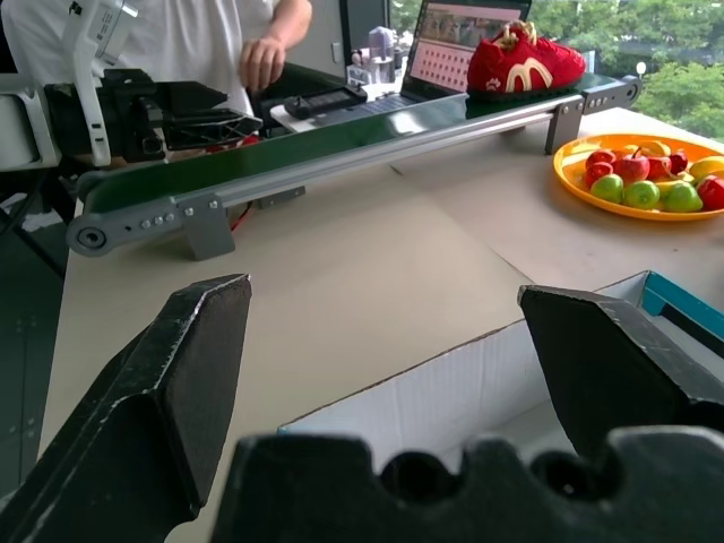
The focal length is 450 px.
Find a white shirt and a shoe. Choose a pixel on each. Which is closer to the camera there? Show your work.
White shirt: at (182, 40), depth ~ 80.3 cm
Shoe: at (518, 65), depth ~ 47.7 cm
Comparison: 47.7 < 80.3
Closer: shoe
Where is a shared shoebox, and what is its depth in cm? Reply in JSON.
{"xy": [483, 387], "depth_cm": 21.6}
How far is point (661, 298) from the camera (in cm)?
22.0
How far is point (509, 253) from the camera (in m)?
0.391
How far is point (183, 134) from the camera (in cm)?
34.8
